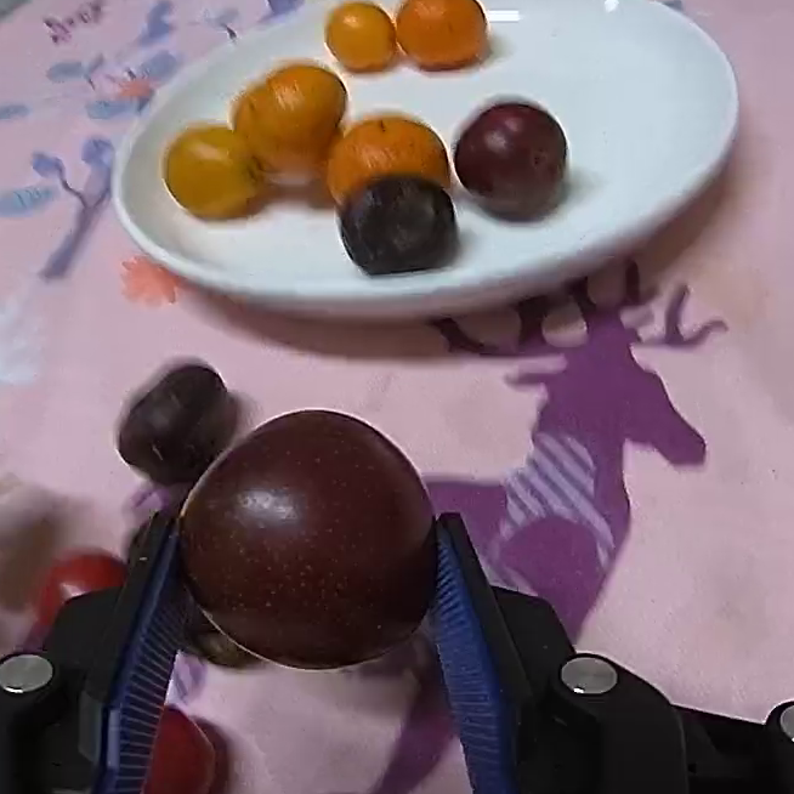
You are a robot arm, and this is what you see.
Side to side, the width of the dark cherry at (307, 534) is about 0.037 metres.
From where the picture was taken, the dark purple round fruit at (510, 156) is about 0.232 metres away.
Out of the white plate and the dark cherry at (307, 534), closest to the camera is the dark cherry.
